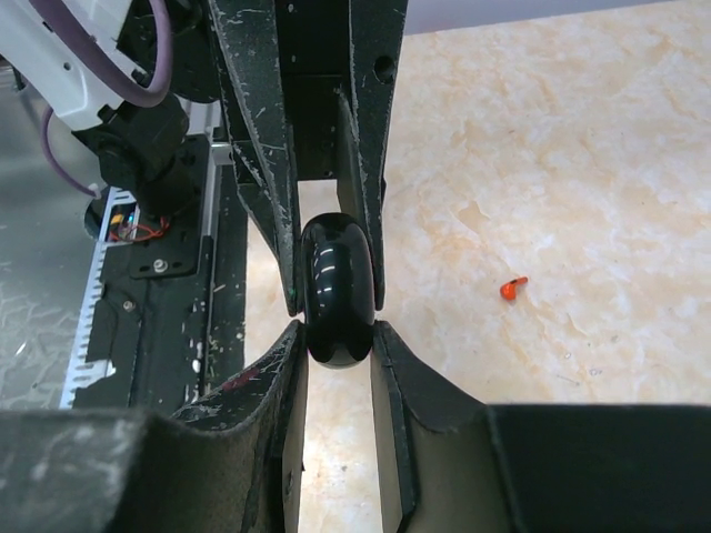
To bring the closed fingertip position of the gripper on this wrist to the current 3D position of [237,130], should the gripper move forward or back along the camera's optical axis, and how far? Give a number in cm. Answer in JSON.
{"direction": "forward", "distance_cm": 2.4}

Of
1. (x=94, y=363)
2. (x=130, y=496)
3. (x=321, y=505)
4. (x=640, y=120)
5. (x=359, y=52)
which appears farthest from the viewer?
(x=640, y=120)

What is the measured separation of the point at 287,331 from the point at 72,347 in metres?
0.387

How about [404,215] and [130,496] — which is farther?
[404,215]

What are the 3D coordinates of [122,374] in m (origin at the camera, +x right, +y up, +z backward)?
(-0.216, -0.097, -0.401)

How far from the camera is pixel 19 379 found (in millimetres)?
407

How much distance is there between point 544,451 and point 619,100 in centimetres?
62.5

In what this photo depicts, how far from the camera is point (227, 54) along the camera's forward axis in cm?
13.7

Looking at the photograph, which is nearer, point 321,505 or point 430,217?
point 321,505

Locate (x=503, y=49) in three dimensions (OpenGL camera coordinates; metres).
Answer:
(0.203, 0.302, -0.591)

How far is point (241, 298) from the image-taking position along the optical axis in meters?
0.444

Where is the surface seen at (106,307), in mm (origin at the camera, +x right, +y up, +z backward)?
(-252, -37, -437)

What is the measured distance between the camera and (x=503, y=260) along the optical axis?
43.4 cm

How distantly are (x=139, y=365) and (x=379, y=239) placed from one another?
34.8cm

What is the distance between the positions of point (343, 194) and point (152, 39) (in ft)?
0.568

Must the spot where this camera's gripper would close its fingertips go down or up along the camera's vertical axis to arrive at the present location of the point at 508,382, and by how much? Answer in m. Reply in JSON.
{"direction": "down", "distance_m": 0.078}

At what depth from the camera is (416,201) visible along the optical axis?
478 mm

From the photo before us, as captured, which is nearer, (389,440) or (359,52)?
(389,440)

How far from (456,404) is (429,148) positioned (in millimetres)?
473

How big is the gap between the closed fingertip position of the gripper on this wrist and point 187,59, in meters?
0.193

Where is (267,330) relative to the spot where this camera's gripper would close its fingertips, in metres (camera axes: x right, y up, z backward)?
(-0.081, -0.038, -0.269)

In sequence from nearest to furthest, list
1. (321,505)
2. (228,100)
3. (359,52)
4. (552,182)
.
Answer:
(359,52) → (228,100) → (321,505) → (552,182)

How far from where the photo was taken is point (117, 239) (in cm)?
47.6

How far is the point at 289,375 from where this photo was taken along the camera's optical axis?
100 mm

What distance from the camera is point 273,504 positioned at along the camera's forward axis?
7.4cm

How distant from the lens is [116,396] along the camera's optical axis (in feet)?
1.286

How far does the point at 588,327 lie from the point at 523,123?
0.261 m
